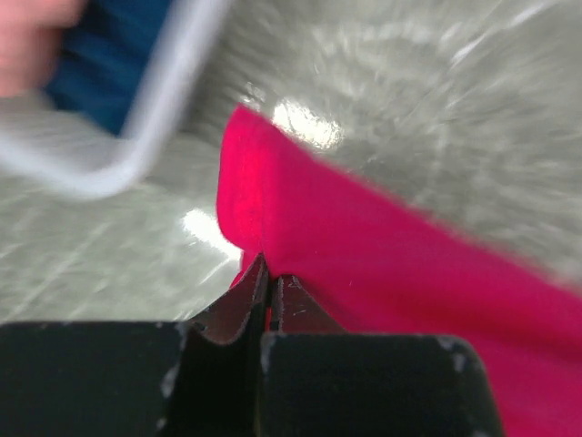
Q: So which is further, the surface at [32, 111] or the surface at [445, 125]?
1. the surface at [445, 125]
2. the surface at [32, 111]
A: 1
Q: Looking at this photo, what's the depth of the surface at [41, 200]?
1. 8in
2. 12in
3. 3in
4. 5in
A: 2
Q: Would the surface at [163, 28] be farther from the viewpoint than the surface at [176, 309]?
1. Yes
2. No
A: 2
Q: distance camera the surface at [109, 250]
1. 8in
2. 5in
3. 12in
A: 3
